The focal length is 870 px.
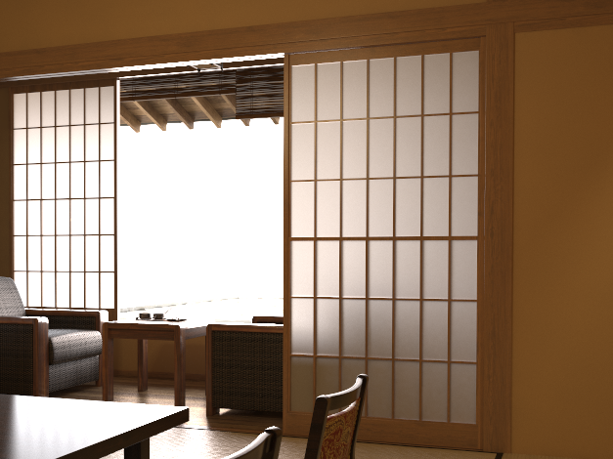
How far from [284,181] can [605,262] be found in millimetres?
1560

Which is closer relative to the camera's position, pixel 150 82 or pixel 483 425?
pixel 483 425

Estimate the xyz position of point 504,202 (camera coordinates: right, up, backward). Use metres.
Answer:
(0.91, 0.12, -4.09)

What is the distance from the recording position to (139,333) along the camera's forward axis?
5.26 metres

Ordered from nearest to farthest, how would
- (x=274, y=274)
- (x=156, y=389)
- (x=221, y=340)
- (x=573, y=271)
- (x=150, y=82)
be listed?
(x=573, y=271) → (x=221, y=340) → (x=156, y=389) → (x=150, y=82) → (x=274, y=274)

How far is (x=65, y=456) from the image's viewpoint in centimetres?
233

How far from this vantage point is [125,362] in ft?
21.4

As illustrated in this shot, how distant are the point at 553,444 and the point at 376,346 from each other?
332 centimetres

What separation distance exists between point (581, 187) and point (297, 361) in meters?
3.37

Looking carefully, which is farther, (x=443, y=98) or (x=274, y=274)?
(x=274, y=274)

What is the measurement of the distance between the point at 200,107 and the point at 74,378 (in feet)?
10.2

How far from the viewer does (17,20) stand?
4909 millimetres

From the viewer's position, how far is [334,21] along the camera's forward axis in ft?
14.2

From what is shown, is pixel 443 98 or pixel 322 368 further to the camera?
pixel 443 98

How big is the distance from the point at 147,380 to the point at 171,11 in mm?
2505

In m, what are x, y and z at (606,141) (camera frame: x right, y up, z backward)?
(1.32, 0.39, -3.98)

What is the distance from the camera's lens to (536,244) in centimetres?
405

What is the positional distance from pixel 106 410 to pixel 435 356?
4616 millimetres

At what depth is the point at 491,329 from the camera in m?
4.08

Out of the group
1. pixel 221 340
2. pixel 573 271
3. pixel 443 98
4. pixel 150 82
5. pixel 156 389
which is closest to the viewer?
pixel 573 271

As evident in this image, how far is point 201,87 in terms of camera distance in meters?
6.46

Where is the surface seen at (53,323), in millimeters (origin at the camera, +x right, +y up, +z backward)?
(-1803, -671, -6041)

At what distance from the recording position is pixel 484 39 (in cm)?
416
